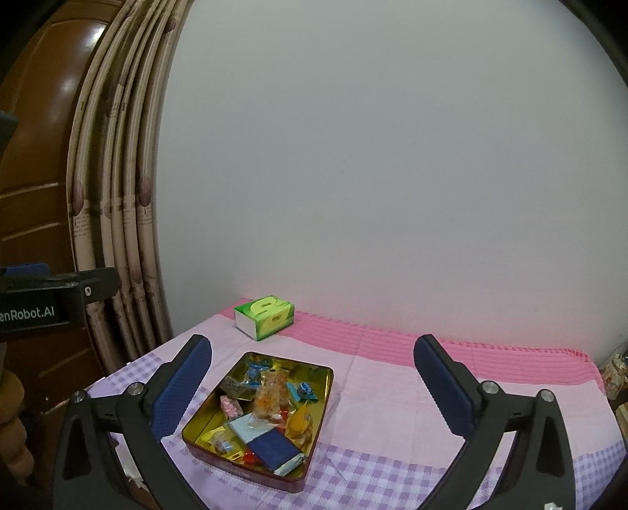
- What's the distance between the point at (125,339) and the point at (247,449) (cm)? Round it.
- 93 cm.
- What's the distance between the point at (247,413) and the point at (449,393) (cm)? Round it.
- 38 cm.
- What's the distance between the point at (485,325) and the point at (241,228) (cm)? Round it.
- 78 cm.
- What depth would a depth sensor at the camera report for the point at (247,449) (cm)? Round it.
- 26 cm.
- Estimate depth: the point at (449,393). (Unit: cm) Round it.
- 7 cm.
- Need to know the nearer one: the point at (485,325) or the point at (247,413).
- The point at (247,413).
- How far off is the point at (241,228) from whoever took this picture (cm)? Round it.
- 74 cm.
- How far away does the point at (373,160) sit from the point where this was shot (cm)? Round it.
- 54 cm.
